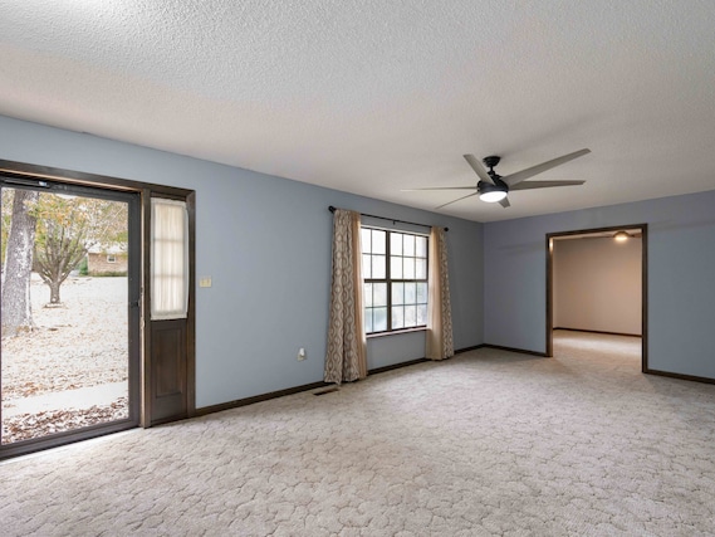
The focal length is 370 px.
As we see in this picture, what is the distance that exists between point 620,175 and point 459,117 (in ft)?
8.50

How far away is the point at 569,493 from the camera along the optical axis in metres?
2.33

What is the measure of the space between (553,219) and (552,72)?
4835 millimetres

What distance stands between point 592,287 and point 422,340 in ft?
19.2

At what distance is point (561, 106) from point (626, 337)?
26.5ft

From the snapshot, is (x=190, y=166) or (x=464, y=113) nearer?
(x=464, y=113)

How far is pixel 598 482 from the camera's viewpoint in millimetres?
2454

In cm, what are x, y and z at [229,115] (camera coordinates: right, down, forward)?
(-94, -113, 280)

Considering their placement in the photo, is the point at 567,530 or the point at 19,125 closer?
the point at 567,530

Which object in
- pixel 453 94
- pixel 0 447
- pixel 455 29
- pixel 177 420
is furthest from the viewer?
pixel 177 420

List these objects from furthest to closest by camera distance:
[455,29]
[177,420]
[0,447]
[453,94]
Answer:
[177,420], [0,447], [453,94], [455,29]

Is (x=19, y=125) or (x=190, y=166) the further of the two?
(x=190, y=166)

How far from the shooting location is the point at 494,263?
23.6ft

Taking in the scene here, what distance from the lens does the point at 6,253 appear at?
3083 mm

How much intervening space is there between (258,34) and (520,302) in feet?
20.6

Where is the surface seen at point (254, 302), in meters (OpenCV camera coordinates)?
(-1.13, 0.37, 4.16)

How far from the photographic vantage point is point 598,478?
2.50 metres

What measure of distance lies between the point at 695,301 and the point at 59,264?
23.8ft

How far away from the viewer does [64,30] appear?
189 centimetres

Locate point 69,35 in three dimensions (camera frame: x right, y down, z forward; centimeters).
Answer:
(-144, -116, 193)

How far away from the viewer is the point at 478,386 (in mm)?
4653

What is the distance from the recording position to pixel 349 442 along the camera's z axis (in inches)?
122

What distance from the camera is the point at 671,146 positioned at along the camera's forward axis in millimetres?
3208
